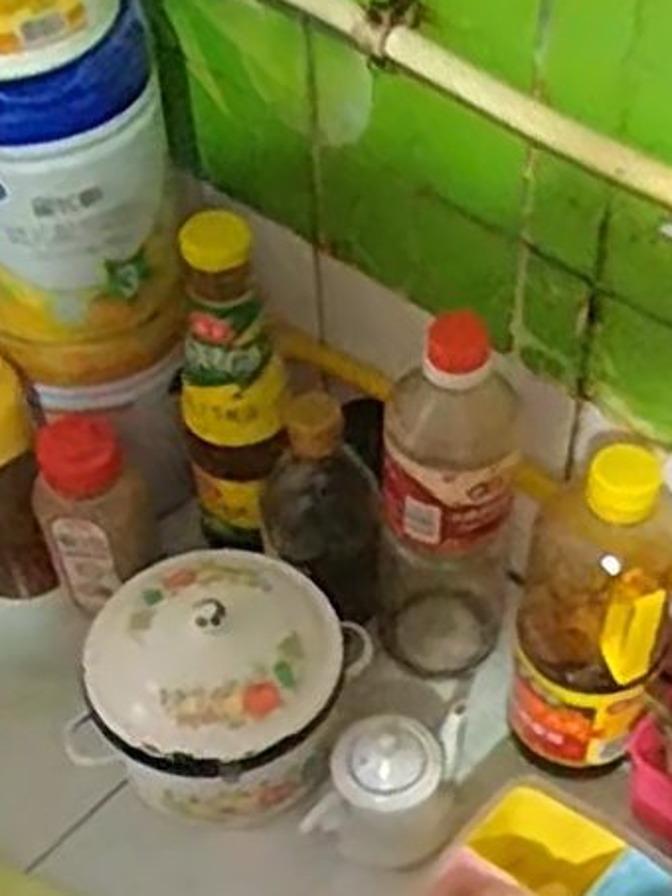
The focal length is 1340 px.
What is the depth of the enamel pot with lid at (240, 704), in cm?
80.9
